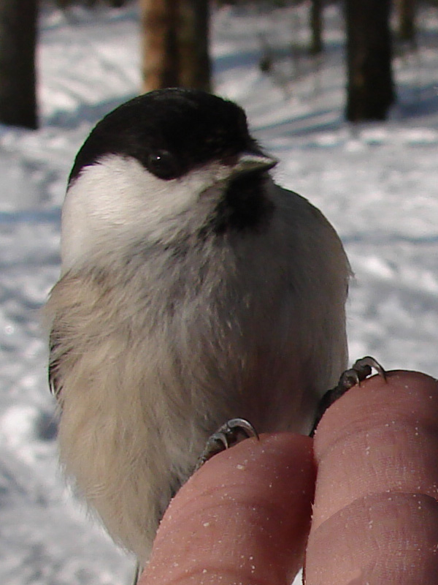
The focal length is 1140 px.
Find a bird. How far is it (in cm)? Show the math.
Position in the image: (185, 303)
Edge pixels: (141, 563), (214, 95)
Size in pixels = sqrt((214 - 141)^2 + (563 - 95)^2) = 474 px
Actual size ≈ 6.3 cm
Depth = focal length * actual size / size in pixels = 1140 * 6.3 / 474 = 15.2 cm
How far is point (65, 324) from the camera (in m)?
0.162
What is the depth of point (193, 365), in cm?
15.0
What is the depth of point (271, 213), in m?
0.154
